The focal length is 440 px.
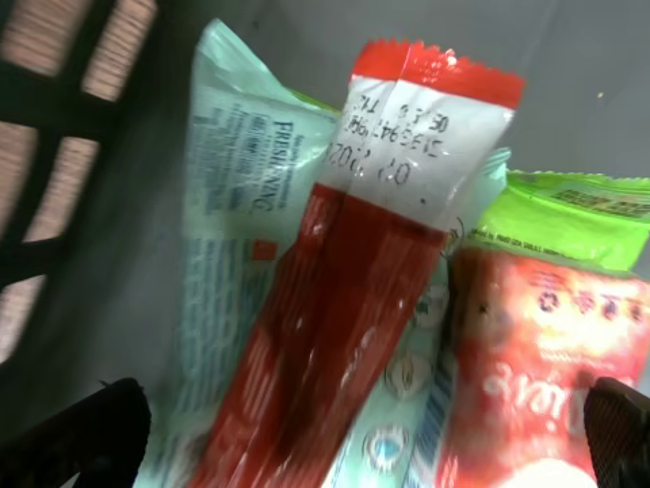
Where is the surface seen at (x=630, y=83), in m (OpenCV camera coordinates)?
(0.105, -0.055, 0.140)

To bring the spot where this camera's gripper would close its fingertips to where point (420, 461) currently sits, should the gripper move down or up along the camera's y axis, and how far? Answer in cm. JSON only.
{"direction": "down", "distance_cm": 2.2}

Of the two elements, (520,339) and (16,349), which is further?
(16,349)

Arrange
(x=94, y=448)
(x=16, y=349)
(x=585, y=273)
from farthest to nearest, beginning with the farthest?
(x=16, y=349) > (x=585, y=273) > (x=94, y=448)

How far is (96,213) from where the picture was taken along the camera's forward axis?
0.13m

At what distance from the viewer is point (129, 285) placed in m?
0.14

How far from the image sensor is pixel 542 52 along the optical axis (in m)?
0.14

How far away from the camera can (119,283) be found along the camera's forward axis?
0.14 metres

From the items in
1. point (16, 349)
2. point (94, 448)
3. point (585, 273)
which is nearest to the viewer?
point (94, 448)

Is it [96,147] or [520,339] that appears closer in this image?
[520,339]

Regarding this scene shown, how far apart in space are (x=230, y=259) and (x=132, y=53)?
6.2cm

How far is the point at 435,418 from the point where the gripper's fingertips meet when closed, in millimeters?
25

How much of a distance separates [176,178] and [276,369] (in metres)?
0.07

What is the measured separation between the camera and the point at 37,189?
10.6 centimetres

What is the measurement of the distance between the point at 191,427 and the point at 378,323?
0.05 meters

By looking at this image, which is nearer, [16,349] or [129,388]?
[129,388]

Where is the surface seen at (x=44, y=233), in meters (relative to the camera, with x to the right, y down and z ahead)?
(-0.070, -0.003, 0.117)

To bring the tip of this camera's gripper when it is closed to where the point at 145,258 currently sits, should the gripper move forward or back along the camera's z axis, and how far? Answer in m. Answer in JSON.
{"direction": "forward", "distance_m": 0.049}

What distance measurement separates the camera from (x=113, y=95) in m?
0.12

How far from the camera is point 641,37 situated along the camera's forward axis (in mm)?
138

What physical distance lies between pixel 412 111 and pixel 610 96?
0.336ft

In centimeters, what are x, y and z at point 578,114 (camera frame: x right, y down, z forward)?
(8.6, -4.4, 14.1)

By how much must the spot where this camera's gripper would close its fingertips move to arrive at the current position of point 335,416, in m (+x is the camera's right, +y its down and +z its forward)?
(-0.007, 0.001, -0.006)

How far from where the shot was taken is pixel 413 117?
8.2cm

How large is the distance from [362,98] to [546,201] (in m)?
0.07

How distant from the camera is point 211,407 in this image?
0.332ft

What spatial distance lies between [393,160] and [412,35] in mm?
72
